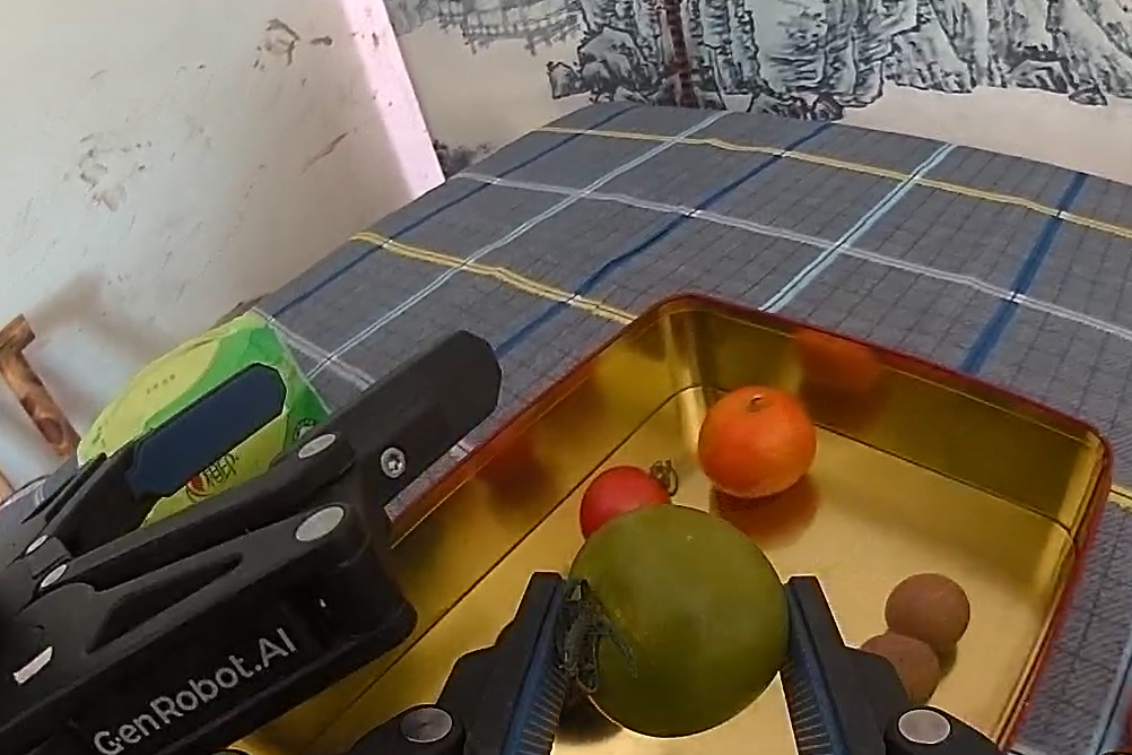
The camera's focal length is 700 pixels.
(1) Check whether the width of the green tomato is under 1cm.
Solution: No
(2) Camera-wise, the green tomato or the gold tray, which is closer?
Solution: It's the green tomato.
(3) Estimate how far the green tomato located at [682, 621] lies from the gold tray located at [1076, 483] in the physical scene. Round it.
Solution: Close to 16cm.
